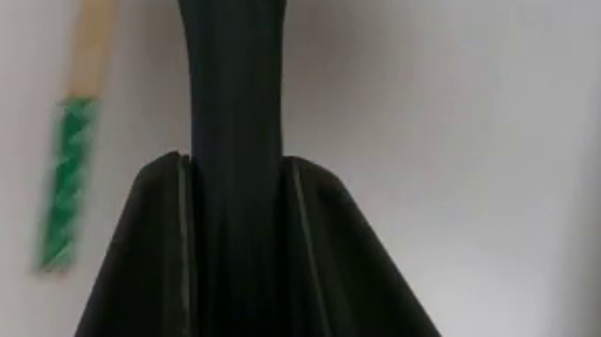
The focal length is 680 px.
Distance between the surface at (25, 107) and the surface at (498, 173) please
(in cm)
Answer: 20.6 centimeters.
In three-dimensional space, how far apart are the surface at (3, 167) and the surface at (121, 17)? (in cm)
Answer: 8.3 centimeters.
If I'm looking through this camera, how far away is the surface at (73, 252)? (in cm)
Answer: 28.6 centimeters.
Can you tell how far the surface at (410, 140) is from the camera? (in cm)
Answer: 30.6 centimeters.
what depth is the surface at (3, 167) at
(in cm)
Answer: 28.1 centimeters.
What's the distance between the surface at (410, 140) and the surface at (73, 252)? (in cm)
Answer: 15.5 centimeters.
11 centimeters — is the surface at (25, 107) closer than that to the camera? Answer yes or no.
Answer: No.
